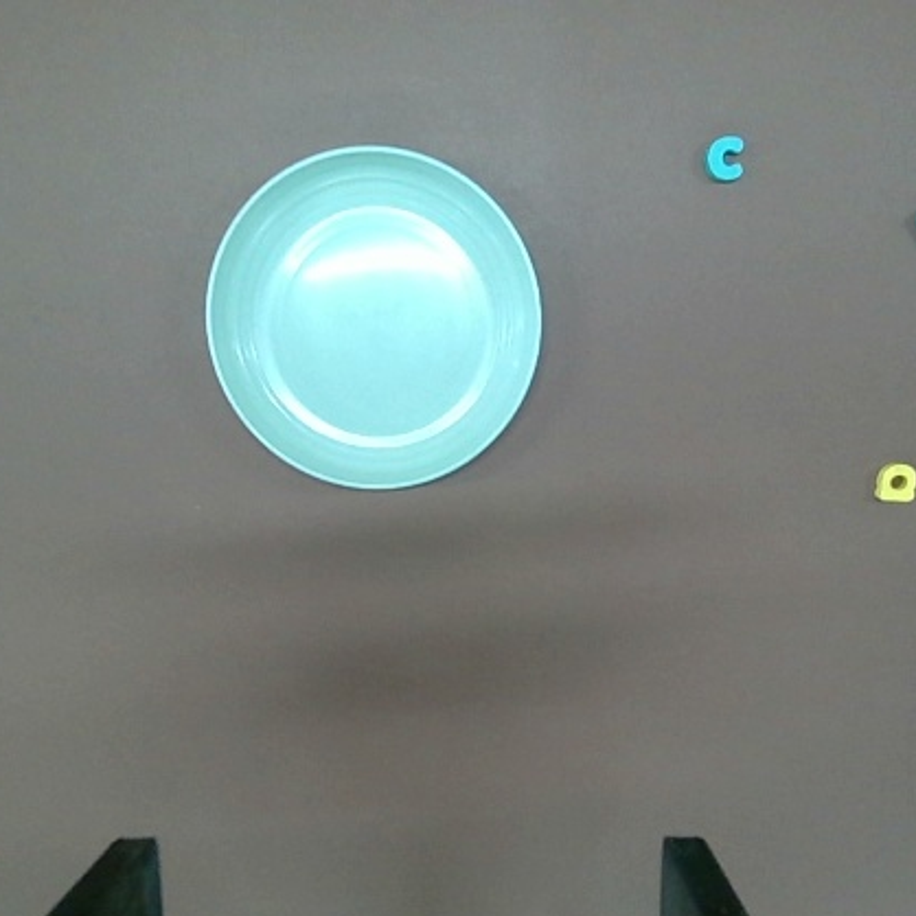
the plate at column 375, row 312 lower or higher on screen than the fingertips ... Higher
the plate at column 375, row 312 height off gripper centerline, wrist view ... Up 0.17 metres
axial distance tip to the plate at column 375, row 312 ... 0.37 metres
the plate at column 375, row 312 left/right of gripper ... Left
